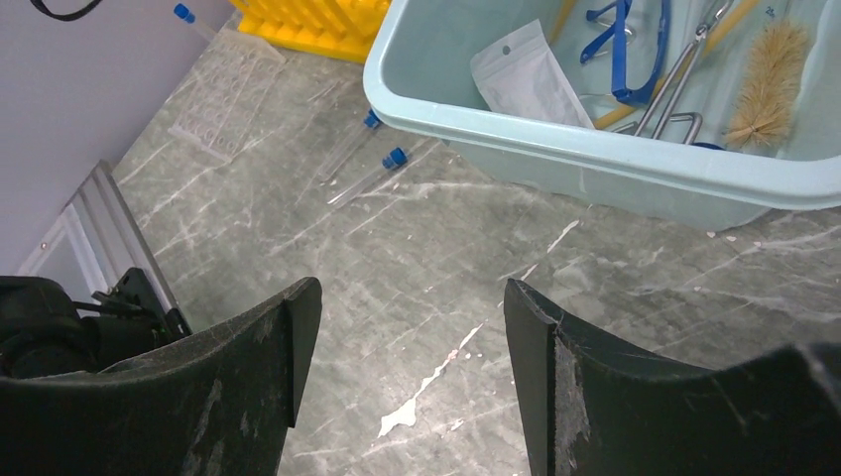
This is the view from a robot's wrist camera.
the white pouch lateral position vs fingertips ... Right by 0.071 meters.
TCP to the teal bin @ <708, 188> along tool axis ... 0.027 meters.
the brush @ <761, 123> side relative to gripper (left/right) ... Right.
sideways offset of the teal bin from fingertips ... Right by 0.103 meters.
